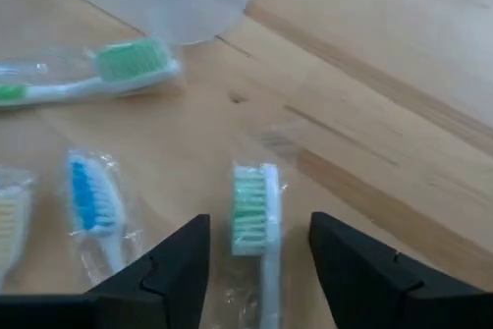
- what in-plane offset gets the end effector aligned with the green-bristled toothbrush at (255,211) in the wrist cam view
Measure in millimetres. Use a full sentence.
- Getting the TCP in line with the green-bristled toothbrush at (255,211) takes 4 millimetres to the left and 9 millimetres up.
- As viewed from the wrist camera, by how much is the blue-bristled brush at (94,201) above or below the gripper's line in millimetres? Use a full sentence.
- In the gripper frame, the vertical correction needed to align with the blue-bristled brush at (94,201) is 8 millimetres up.
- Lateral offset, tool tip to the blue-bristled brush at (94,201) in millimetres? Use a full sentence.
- The off-center distance of the blue-bristled brush at (94,201) from the gripper centerline is 58 millimetres to the left.
